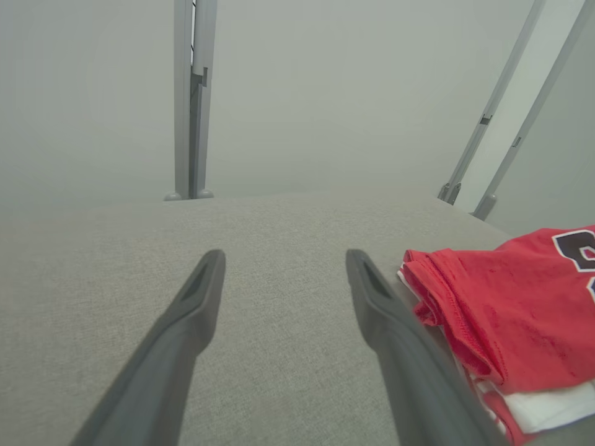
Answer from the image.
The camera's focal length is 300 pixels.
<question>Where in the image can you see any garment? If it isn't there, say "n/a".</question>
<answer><532, 321></answer>
